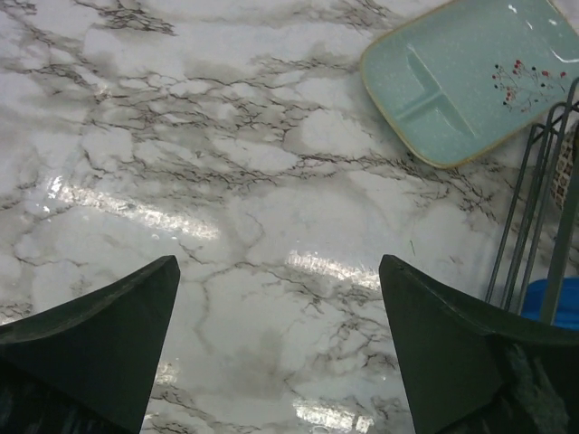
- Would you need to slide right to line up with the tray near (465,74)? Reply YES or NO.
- YES
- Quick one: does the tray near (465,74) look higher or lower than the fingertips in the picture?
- In the picture, the tray near (465,74) appears higher than the fingertips.
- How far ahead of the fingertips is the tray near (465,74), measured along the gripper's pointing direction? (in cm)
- Around 24 centimeters to go.
